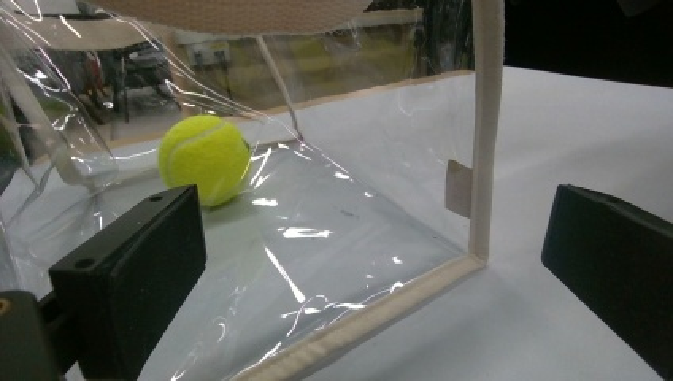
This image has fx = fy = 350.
How far is it from the spot at 610,48 over to the spot at 69,232, in inches? Answer in JSON. -> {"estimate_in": 44.1}
Depth of the spot at 151,284 from the viewer, in inches? Answer in JSON. -> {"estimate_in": 2.7}
Distance of the spot at 494,121 from the lens, in inches? Answer in JSON. -> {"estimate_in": 6.4}
Camera-to-spot at 630,242 range, in inches? Answer in JSON. -> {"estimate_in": 2.6}
Can you tell how far the spot at 42,135 is from the camera, in inches? Answer in JSON. -> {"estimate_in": 9.3}
